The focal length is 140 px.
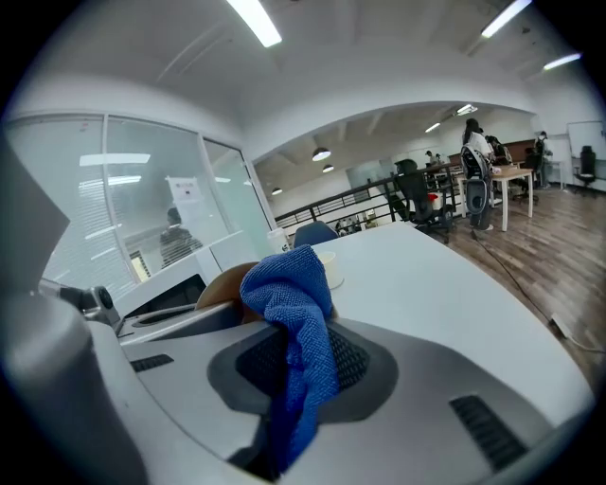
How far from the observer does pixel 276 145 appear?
6.663 feet

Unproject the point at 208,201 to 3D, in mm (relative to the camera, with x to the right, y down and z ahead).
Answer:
(-1009, -444, 1282)

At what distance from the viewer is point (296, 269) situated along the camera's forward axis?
0.09 metres

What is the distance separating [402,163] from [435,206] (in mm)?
611

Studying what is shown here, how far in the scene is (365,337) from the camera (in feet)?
0.21

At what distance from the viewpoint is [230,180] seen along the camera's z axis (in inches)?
65.88

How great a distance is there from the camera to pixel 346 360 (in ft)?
0.22

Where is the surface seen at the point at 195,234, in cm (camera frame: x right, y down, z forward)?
(-98.5, -8.7, 108.6)

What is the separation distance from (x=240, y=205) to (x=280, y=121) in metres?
1.53

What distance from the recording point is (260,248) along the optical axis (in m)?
1.97

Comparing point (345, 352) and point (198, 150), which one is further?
point (198, 150)

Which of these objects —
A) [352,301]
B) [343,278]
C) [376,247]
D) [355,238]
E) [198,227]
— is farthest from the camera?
[198,227]

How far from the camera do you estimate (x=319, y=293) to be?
0.307 feet

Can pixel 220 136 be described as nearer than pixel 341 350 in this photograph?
No

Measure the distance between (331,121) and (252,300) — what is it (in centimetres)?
257.3

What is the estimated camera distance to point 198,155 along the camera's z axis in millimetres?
1181

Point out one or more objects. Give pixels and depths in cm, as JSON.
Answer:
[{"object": "blue cloth", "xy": [294, 318], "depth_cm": 8.2}, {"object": "bowl", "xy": [220, 285], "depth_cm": 10.0}]

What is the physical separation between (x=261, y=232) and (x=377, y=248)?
1837 millimetres
